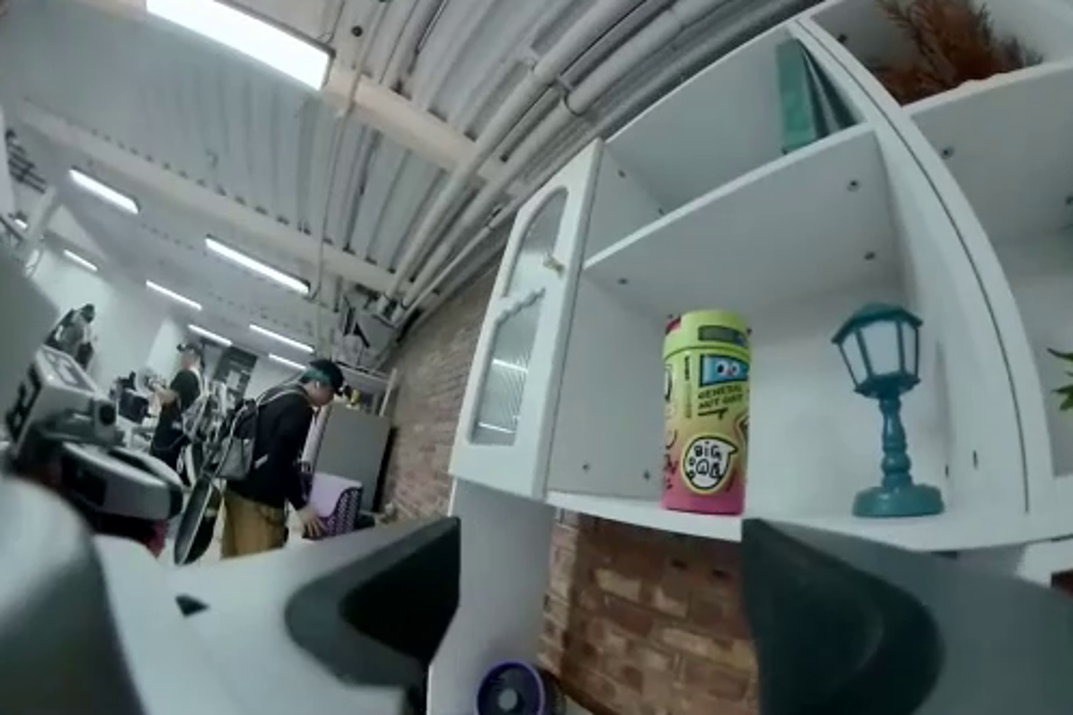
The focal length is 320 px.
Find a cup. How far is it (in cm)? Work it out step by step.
Position in the image: (705, 414)
Edge pixels: (664, 413), (748, 413)
Size in pixels = 748 - 664 = 84 px
Physical size ~ 7.1 cm
Distance = focal length * physical size / size in pixels = 320 * 7.1 / 84 = 27.0 cm
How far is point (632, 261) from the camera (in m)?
0.434
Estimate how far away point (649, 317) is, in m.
0.553
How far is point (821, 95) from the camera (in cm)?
25.7
